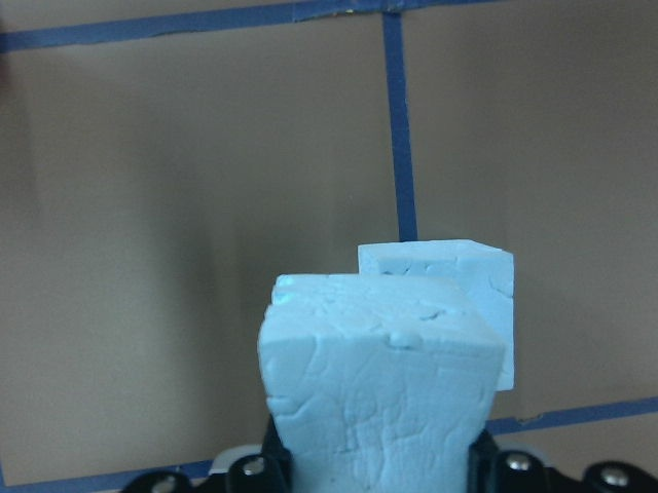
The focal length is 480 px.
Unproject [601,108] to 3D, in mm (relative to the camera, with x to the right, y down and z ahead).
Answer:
(145, -75, 255)

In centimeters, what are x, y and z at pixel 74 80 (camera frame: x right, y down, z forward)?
(-12.9, -8.5, 23.9)

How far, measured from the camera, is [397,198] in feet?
0.839

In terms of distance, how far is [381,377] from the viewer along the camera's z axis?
0.119 metres

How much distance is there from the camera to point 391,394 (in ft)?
0.392

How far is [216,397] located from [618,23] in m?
0.296

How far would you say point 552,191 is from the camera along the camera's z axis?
0.260 meters

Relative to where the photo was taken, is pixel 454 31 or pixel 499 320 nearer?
pixel 499 320

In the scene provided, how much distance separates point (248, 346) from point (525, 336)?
0.156 metres

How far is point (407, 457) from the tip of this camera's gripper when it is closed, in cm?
4.9

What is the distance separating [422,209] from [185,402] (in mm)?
168

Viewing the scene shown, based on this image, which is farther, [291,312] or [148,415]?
[148,415]

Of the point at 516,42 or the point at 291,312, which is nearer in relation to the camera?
the point at 291,312

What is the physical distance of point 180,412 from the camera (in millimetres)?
265

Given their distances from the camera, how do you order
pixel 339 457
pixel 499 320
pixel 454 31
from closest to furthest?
pixel 339 457 < pixel 499 320 < pixel 454 31

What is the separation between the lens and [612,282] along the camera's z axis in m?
0.268

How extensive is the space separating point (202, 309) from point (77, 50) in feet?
0.477

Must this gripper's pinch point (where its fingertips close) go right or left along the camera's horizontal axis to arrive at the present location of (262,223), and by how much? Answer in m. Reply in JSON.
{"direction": "left", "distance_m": 0.049}

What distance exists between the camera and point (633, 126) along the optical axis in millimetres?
257

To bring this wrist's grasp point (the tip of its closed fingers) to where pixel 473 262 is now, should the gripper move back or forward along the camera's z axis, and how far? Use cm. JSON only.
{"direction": "forward", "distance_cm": 3.7}

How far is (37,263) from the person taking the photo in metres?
0.250

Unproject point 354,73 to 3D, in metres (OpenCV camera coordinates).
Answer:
(0.012, -0.090, 0.246)

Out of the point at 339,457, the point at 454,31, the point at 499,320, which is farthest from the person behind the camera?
the point at 454,31

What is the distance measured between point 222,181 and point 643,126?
22.8cm

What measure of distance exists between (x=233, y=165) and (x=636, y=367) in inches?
10.07

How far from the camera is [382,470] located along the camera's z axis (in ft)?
0.406

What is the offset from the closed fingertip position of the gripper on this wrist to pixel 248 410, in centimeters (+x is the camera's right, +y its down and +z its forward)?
(-5.9, 3.3, 10.7)
